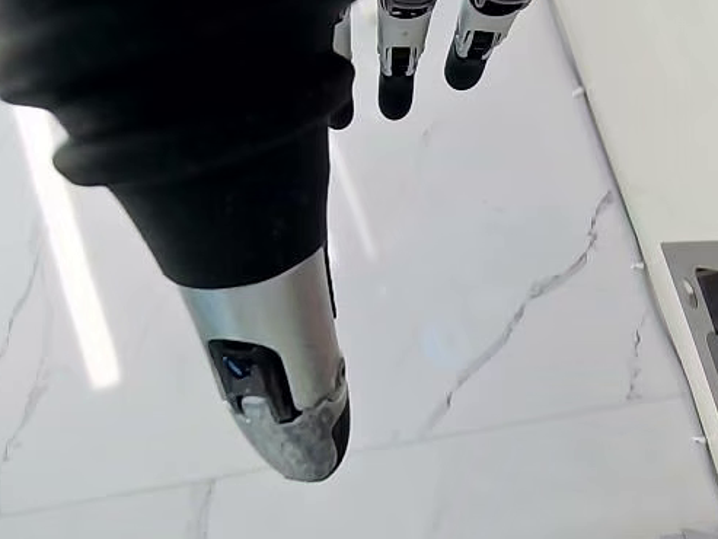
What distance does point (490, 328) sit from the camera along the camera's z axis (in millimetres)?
562

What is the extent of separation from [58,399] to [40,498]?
0.182 m

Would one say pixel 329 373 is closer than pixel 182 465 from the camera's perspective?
Yes

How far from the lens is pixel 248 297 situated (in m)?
0.061

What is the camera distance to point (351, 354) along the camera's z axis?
0.611 meters

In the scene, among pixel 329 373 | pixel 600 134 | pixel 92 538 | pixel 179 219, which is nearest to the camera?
pixel 179 219

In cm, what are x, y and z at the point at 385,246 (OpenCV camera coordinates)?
(3.6, -3.1, 60.6)

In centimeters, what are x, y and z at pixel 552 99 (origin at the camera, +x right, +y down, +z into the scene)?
(23.5, -20.7, 54.9)

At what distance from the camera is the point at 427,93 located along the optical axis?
0.599m

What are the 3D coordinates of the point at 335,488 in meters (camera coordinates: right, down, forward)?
(-0.032, 0.297, 0.605)

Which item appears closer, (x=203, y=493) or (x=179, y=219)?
(x=179, y=219)

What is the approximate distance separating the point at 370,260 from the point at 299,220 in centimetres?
55.4

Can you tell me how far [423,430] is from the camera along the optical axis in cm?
57.9

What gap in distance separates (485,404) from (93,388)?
622 millimetres

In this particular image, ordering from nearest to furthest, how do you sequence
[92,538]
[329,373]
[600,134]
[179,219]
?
[179,219], [329,373], [600,134], [92,538]

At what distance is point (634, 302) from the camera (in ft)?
1.698

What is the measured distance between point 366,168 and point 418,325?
229mm

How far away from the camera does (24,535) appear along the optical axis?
29.87 inches

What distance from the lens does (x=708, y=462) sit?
0.495 meters

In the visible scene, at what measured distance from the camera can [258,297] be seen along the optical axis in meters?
0.061

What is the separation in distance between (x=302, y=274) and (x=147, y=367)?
28.41 inches

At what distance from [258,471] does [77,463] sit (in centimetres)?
34.7
